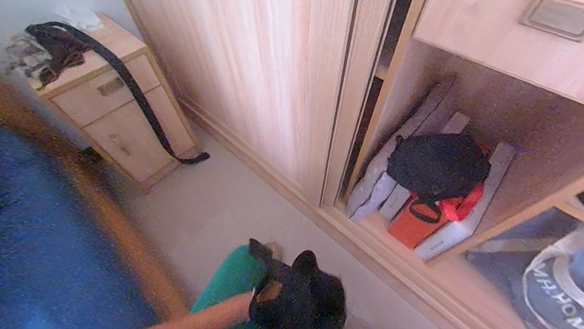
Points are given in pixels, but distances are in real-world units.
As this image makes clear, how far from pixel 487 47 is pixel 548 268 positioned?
0.566 metres

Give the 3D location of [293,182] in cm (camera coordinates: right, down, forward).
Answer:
(0.6, 7.6, 109.2)

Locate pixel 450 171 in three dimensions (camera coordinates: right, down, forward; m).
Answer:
(0.428, 0.018, 0.684)

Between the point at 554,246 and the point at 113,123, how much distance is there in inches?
52.76

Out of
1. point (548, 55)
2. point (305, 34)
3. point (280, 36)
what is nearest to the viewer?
point (548, 55)

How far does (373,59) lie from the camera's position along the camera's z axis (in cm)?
46.4

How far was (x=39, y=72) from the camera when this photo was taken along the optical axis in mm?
755

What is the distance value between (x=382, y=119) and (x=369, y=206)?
0.324 meters

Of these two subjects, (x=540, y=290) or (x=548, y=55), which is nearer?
(x=548, y=55)

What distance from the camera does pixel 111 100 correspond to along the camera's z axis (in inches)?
33.96

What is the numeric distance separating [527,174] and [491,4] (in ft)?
1.620

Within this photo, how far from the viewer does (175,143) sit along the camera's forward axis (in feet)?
4.097

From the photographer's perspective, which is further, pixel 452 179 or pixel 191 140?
pixel 191 140

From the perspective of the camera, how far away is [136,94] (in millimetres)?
898

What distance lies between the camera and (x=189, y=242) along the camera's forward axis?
1.286 metres

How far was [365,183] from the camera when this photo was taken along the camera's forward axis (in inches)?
29.68

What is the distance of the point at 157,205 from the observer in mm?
1244

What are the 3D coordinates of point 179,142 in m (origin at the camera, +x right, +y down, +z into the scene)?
(-0.562, -0.109, 1.255)

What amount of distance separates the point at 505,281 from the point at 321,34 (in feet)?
2.675

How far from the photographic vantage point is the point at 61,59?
0.776 m

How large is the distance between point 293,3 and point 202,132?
0.909m

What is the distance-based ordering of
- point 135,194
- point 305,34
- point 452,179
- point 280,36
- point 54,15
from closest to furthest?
1. point 305,34
2. point 280,36
3. point 452,179
4. point 54,15
5. point 135,194
